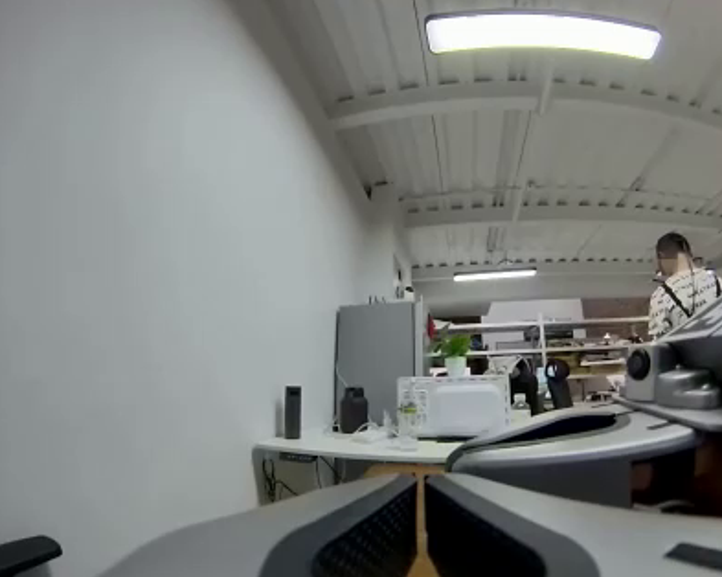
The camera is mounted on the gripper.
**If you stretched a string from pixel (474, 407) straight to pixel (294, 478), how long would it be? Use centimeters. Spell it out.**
eighty-four centimetres

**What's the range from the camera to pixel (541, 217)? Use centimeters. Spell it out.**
two hundred fifty-one centimetres

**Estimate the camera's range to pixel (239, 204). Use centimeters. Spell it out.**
one hundred six centimetres

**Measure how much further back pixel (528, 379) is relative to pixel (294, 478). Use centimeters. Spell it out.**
eighty-one centimetres

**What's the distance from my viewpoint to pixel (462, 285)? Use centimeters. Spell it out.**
three hundred sixty-eight centimetres

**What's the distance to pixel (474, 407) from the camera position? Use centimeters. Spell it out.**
ninety centimetres

